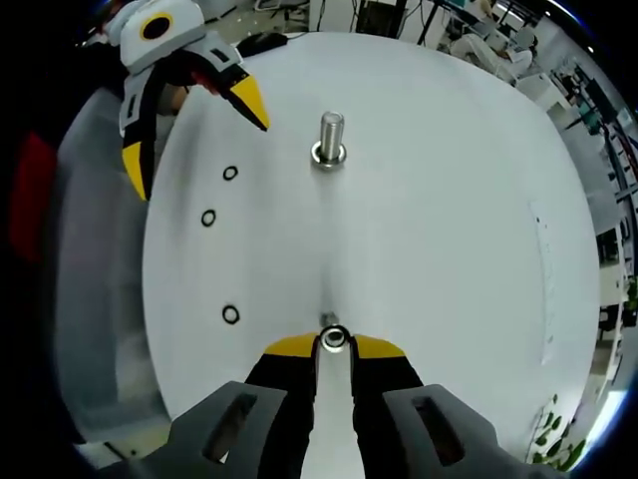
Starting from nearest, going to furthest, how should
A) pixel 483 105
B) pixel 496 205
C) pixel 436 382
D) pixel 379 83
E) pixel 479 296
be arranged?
pixel 436 382, pixel 479 296, pixel 496 205, pixel 379 83, pixel 483 105

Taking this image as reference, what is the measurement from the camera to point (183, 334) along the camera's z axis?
169 millimetres

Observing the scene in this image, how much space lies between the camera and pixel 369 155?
220 millimetres

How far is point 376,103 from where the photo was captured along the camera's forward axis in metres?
0.24

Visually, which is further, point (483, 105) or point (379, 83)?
point (483, 105)

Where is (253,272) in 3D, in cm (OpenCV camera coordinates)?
(-6.8, 2.7, 18.7)

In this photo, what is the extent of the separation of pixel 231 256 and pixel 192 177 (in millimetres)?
115

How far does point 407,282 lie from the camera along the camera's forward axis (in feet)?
0.63

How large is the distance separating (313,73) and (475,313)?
0.40m

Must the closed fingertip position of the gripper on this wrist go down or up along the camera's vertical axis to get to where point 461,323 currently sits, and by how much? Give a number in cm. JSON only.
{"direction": "down", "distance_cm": 2.5}

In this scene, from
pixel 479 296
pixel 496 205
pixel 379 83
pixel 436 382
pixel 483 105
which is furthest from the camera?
pixel 483 105

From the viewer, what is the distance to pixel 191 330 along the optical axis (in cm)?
17.1

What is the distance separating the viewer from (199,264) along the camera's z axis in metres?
0.19

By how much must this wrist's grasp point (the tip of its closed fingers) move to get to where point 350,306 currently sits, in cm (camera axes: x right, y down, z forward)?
(1.7, -0.5, 6.0)

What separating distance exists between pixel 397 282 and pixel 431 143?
18.8cm

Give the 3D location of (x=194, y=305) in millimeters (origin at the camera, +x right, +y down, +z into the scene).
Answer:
(-133, 62, 177)

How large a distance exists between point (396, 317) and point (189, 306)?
0.21 m

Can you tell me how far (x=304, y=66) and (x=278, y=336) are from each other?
0.39 meters

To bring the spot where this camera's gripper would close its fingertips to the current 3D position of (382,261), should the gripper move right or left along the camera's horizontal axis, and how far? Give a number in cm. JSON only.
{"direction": "right", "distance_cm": 4.9}

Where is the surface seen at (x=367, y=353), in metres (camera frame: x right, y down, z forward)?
(0.018, 0.050, 0.086)

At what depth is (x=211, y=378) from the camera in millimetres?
161

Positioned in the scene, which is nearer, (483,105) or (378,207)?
(378,207)

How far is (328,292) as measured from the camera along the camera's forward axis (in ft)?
0.61

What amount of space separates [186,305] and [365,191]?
0.22 metres

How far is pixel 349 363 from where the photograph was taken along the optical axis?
6.85 inches

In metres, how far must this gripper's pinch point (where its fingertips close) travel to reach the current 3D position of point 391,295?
0.09

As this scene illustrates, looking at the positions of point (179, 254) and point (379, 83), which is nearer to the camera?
point (179, 254)
